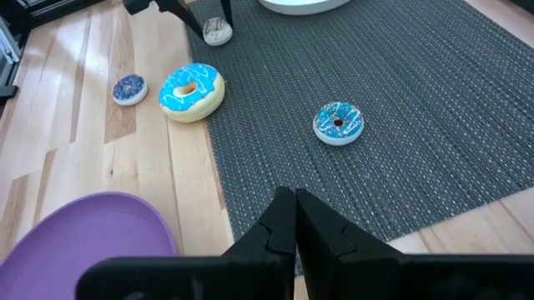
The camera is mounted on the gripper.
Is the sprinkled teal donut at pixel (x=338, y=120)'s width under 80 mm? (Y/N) Y.
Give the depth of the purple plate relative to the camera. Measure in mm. 271 mm.
